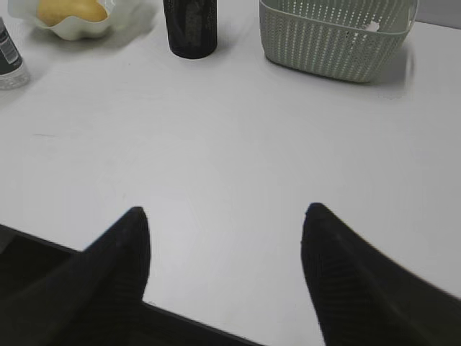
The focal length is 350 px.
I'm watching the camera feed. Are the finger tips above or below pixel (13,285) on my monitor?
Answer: above
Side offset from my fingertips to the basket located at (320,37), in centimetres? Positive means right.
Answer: +12.4
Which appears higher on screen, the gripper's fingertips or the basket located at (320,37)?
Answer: the basket located at (320,37)
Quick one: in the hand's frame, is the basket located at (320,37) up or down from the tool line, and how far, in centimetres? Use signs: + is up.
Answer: +2.7
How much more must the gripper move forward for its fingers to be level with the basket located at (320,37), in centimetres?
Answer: 37.2
